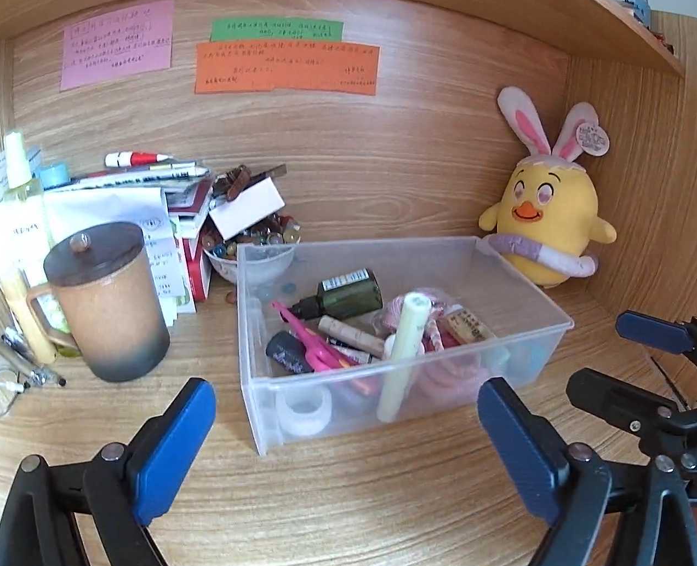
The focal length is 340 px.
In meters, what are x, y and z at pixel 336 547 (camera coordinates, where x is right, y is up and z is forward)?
(-0.007, -0.154, 0.153)

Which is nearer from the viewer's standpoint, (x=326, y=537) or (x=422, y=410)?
(x=326, y=537)

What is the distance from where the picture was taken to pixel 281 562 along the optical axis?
140 mm

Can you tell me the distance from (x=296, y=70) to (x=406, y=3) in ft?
0.526

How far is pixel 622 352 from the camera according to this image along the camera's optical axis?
30.9 cm

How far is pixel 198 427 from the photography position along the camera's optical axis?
0.092m

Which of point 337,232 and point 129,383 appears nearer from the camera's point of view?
point 129,383

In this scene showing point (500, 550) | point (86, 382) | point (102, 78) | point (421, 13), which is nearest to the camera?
point (500, 550)

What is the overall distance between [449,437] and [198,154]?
1.247 ft

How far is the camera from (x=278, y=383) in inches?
6.62

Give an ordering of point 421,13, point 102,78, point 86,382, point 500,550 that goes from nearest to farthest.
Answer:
point 500,550, point 86,382, point 102,78, point 421,13

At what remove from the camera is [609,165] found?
347mm

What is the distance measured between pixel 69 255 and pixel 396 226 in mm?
391

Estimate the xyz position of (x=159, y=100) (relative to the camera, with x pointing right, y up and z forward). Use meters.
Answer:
(-0.210, 0.204, 0.292)

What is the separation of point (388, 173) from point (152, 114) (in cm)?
30.0

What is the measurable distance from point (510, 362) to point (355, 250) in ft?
0.564

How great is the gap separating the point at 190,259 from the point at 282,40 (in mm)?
255

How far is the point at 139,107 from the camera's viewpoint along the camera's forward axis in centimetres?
28.7

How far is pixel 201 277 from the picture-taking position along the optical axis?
12.27 inches

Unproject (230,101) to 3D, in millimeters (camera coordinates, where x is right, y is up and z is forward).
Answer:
(-130, 203, 320)

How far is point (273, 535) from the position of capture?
0.510 ft

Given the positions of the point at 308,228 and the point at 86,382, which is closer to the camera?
the point at 86,382

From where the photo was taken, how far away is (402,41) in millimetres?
323
